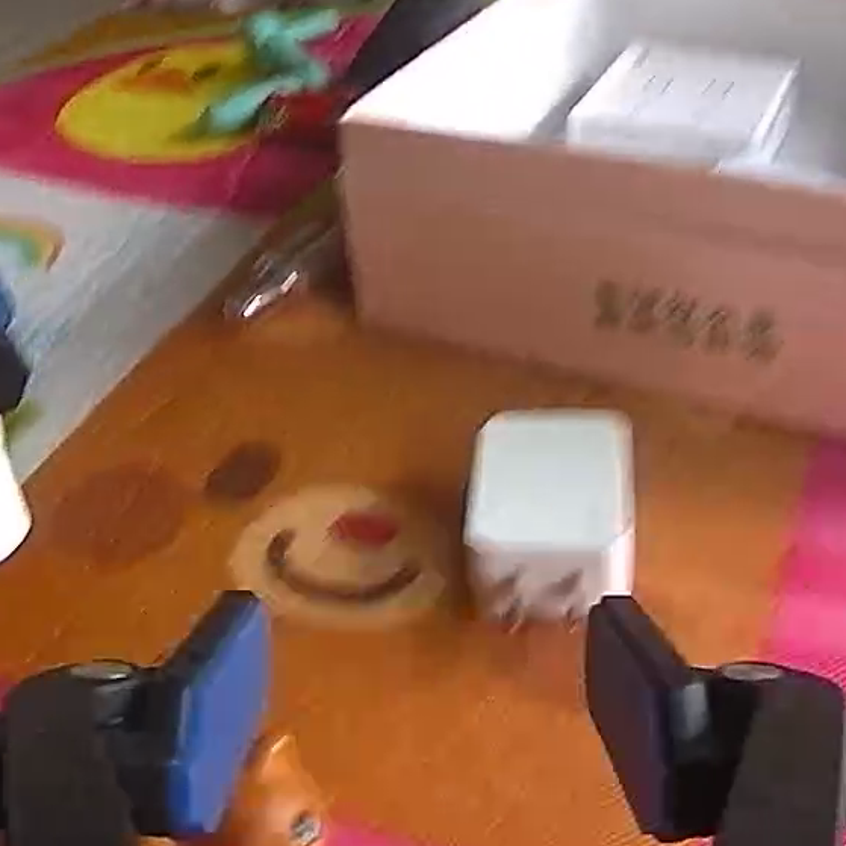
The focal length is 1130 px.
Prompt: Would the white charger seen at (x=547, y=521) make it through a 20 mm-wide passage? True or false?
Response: False.

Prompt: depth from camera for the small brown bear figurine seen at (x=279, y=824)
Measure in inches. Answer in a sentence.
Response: From where the picture was taken, the small brown bear figurine seen at (x=279, y=824) is about 7.2 in away.

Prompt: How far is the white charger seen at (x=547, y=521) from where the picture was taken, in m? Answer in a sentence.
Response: From the viewpoint of this photo, the white charger seen at (x=547, y=521) is 0.237 m away.

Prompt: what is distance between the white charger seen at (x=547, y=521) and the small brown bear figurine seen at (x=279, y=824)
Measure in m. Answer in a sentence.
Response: The distance separating the white charger seen at (x=547, y=521) and the small brown bear figurine seen at (x=279, y=824) is roughly 0.088 m.

